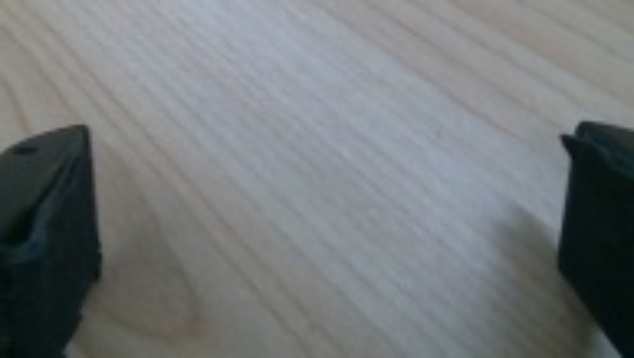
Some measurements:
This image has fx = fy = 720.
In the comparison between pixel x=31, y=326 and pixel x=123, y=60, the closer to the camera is pixel x=31, y=326.
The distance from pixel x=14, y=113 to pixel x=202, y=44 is 3.3 cm.
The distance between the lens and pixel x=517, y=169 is 11.6 cm.
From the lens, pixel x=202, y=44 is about 12.1 cm away.
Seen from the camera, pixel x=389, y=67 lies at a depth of 12.2 cm.
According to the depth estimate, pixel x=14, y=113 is 11.4 cm from the camera.
